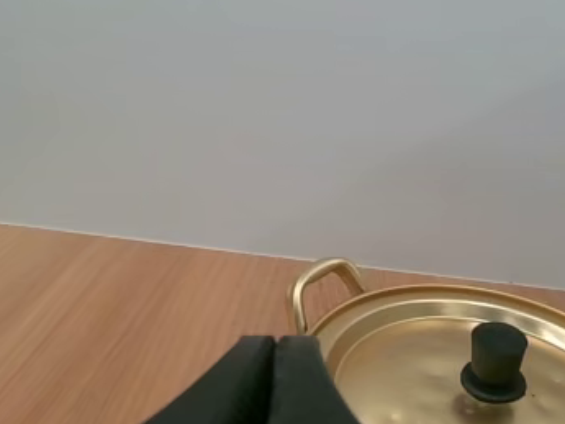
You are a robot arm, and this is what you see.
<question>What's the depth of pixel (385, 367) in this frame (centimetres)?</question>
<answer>27.6</answer>
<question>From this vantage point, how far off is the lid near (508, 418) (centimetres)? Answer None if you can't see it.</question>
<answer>25.0</answer>
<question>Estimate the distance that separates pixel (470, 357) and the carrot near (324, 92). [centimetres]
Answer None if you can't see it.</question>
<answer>None</answer>
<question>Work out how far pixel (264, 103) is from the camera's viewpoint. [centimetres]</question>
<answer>46.8</answer>
